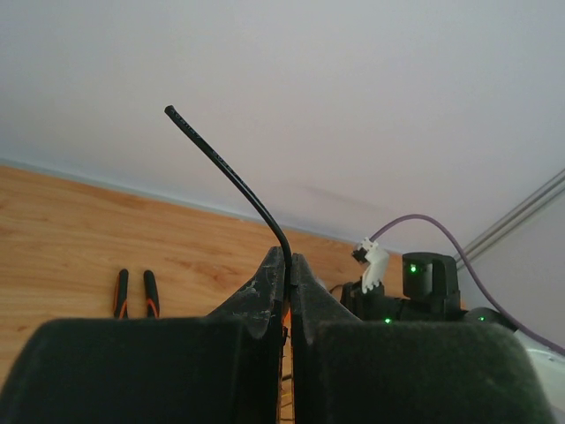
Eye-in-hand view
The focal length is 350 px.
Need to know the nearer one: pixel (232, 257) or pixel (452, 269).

pixel (452, 269)

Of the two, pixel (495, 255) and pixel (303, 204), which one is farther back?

pixel (495, 255)

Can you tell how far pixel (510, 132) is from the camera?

71 cm

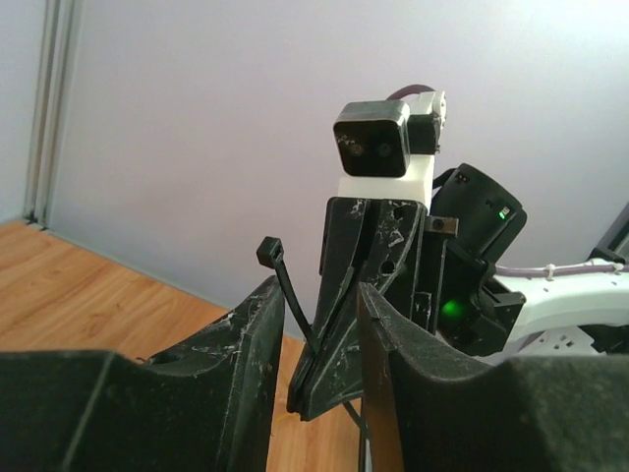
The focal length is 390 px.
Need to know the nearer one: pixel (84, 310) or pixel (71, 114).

pixel (84, 310)

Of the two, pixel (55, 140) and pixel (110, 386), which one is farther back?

pixel (55, 140)

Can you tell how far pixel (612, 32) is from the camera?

56 cm

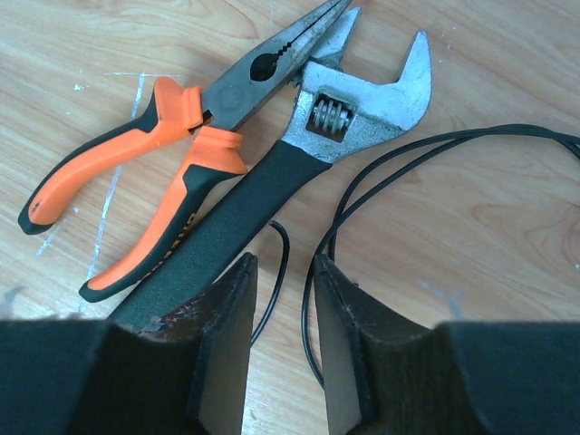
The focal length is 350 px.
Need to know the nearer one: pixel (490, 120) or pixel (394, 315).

pixel (394, 315)

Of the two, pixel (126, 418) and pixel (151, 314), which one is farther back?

pixel (151, 314)

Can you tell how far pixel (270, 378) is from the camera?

16 cm

